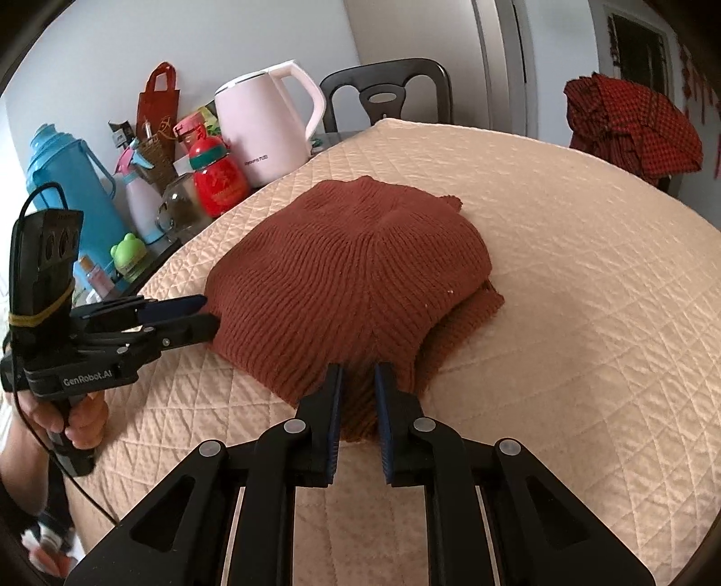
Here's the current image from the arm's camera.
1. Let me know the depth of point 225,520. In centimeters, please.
4.9 cm
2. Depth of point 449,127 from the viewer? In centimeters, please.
46.1 cm
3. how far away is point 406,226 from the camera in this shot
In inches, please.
6.7 in
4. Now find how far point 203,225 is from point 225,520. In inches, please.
17.4 in
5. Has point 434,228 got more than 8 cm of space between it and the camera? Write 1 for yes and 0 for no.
1
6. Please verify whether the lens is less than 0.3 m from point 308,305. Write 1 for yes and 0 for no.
1
